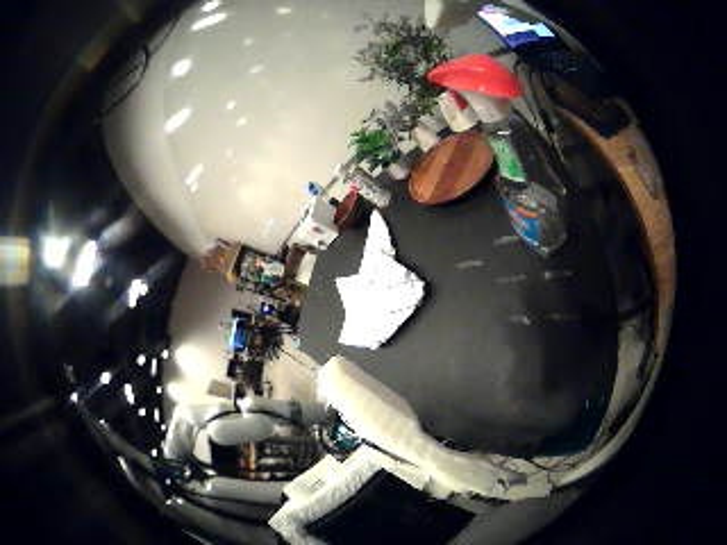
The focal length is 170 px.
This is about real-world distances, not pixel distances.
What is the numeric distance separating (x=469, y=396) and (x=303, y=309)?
904 mm

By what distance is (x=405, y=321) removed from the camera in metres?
0.372

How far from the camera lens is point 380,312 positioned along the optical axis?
0.375 meters

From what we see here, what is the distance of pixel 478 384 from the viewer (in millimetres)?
202

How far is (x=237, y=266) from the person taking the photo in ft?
6.679

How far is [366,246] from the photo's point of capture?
581 millimetres

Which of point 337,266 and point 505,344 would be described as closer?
point 505,344

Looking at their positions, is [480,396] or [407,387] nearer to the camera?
[480,396]

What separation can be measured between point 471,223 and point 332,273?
60.4 centimetres

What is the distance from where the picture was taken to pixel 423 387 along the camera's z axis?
27.3cm

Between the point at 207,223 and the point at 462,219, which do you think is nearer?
the point at 462,219

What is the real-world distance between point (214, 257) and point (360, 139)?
244.5cm

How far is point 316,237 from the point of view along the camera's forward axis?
88.6 cm

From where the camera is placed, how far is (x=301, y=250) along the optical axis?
66.12 inches

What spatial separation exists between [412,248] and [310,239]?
62.3cm

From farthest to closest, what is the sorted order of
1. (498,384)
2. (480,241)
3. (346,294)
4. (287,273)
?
(287,273) → (346,294) → (480,241) → (498,384)

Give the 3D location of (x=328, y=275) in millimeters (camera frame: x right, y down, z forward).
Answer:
(-163, 34, 819)

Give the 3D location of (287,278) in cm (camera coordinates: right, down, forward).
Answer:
(-70.3, 8.7, 155.1)

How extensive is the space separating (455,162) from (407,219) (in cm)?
20.6

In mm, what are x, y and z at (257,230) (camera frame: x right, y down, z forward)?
(-1118, -412, 1661)

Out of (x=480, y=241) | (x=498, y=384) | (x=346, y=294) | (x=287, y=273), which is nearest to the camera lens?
(x=498, y=384)

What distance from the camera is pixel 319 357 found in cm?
61.4

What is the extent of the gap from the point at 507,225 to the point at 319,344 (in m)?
0.708
